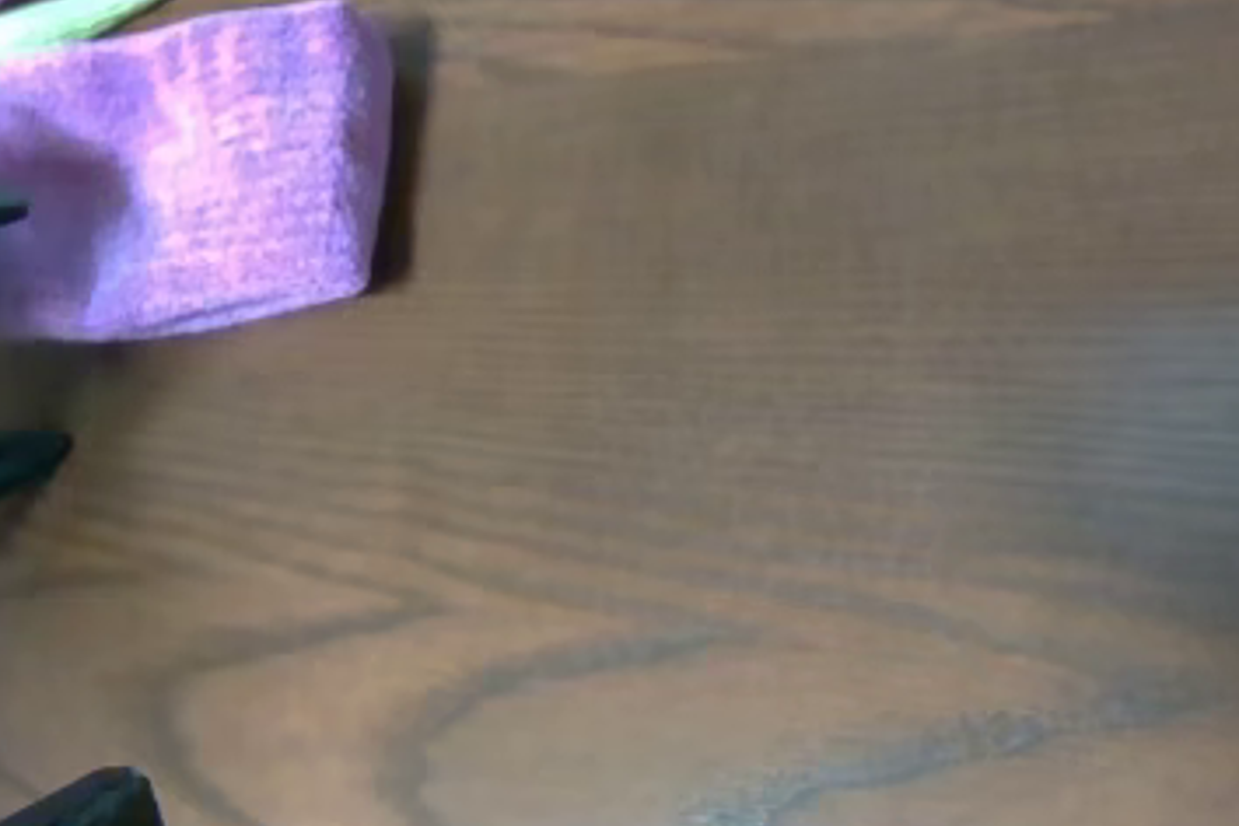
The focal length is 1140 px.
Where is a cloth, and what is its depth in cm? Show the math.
Position in the image: (183, 141)
Opposite edges: (151, 33), (190, 331)
Size in pixels = √((190 - 151)² + (331 - 33)²) = 301 px
Physical size ≈ 10.7 cm
Depth = focal length · physical size / size in pixels = 1140 · 10.7 / 301 = 40.5 cm
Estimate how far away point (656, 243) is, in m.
0.34
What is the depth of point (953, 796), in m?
0.25
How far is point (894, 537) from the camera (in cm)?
27.5
